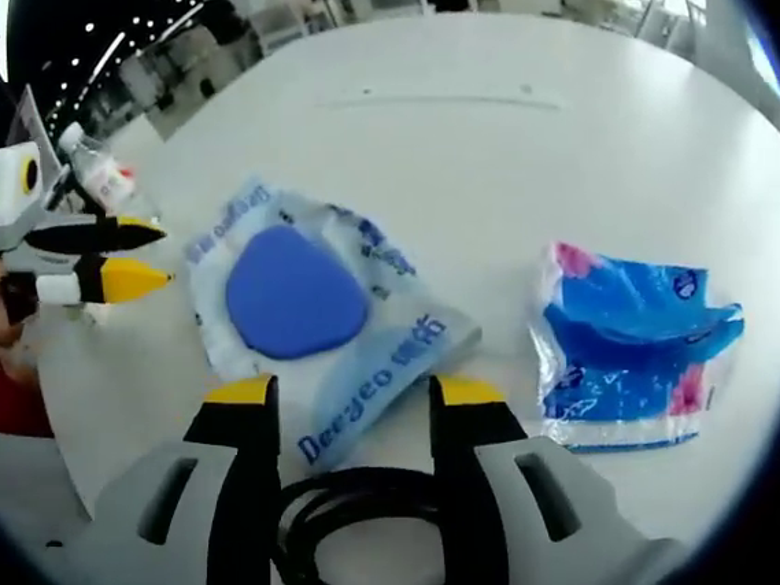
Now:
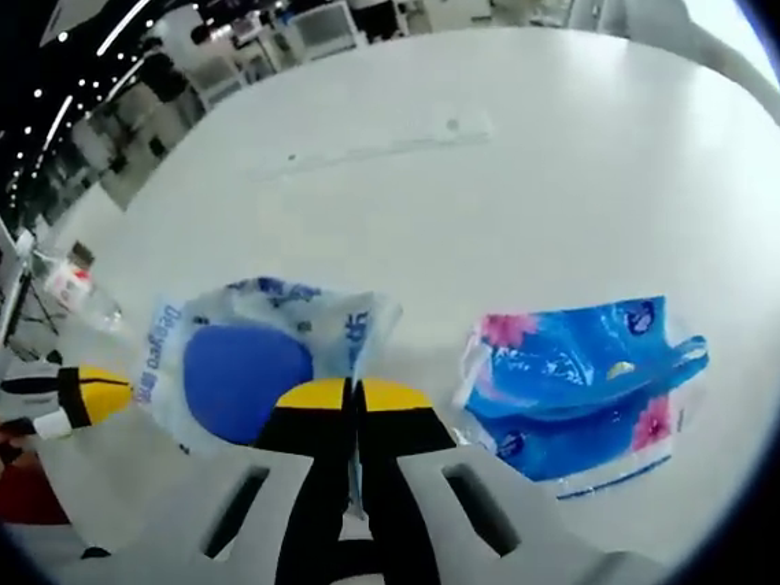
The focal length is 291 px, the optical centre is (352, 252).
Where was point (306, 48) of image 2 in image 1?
[373, 10]
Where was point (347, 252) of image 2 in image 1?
[419, 175]
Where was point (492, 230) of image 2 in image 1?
[559, 181]
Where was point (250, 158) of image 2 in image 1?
[319, 90]
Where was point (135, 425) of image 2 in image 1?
[153, 328]
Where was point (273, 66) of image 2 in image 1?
[336, 23]
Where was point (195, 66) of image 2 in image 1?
[259, 9]
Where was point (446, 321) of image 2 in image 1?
[513, 248]
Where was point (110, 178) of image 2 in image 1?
[155, 113]
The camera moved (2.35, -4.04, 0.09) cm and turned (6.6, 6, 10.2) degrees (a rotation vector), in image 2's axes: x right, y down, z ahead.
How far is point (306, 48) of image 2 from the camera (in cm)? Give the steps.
Same point in image 1: (373, 10)
Lens distortion: too large to triangulate
Depth ≈ 178.5 cm
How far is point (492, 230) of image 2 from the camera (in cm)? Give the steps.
Same point in image 1: (559, 181)
Lens distortion: too large to triangulate
Depth ≈ 18.9 cm
